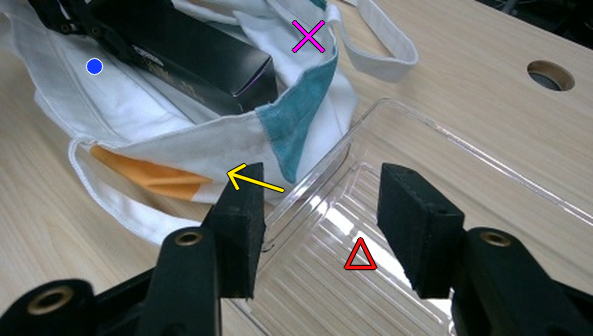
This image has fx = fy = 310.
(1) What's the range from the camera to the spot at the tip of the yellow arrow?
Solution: 7.6 inches
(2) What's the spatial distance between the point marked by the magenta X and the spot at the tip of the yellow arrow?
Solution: 5.6 inches
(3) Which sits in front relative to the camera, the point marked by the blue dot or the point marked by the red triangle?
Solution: the point marked by the red triangle
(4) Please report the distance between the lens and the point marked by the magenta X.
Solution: 10.2 inches
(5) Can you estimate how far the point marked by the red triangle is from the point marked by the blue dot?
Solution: 10.9 inches
